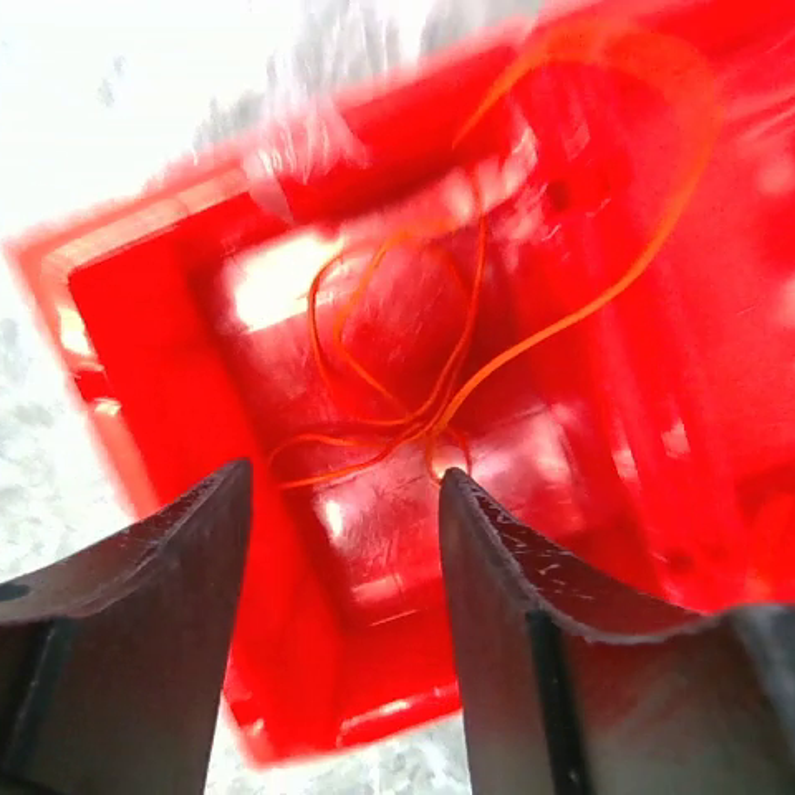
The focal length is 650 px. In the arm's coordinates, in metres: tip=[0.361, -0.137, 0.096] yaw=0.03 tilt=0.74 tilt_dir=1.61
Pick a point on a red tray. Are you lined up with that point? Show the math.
Red tray: pixel (701, 438)
Going straight down, the gripper lands at: (358, 422)
Error right in the image ≈ 0.079 m
Error up in the image ≈ 0.011 m, after correcting for the viewing angle (in raw pixels, the point is below the landing spot)
Image right, in the arm's axes = (cos(yaw), sin(yaw)) = (cos(0.03), sin(0.03)) = (1.000, 0.030)
Image up, in the arm's axes = (-sin(yaw), cos(yaw)) = (-0.030, 1.000)
Move = error right × image right + error up × image up = 0.079 × (1.000, 0.030) + 0.011 × (-0.030, 1.000) = (0.079, 0.013) m
Goal = tip + move = (0.361, -0.137) + (0.079, 0.013) = (0.440, -0.124) m
Length of the move = √(0.079² + 0.013²) = 0.080 m
Lined up (within 0.02 m)? 0.080 ≥ 0.02, so no
